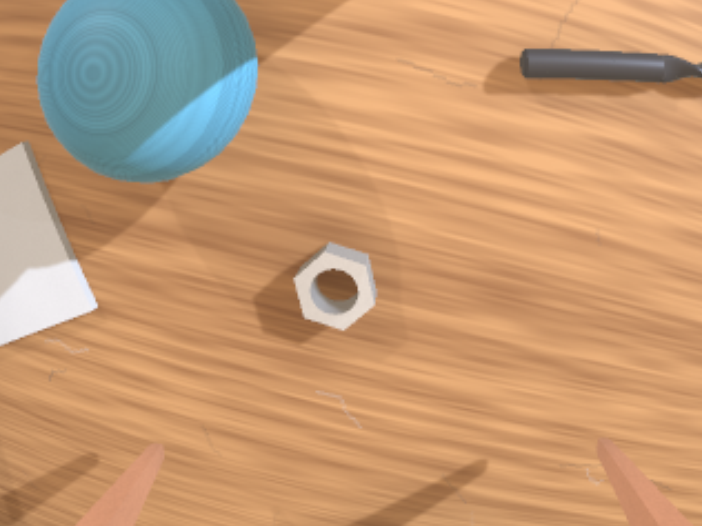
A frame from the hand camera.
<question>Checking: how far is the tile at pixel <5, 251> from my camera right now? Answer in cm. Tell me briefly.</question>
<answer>13.9cm, roughly.</answer>
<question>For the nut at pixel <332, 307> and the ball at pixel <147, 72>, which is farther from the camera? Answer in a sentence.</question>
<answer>The more distant is the nut.</answer>
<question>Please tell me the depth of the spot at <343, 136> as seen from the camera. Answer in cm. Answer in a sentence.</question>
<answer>It's about 12.6cm away.</answer>
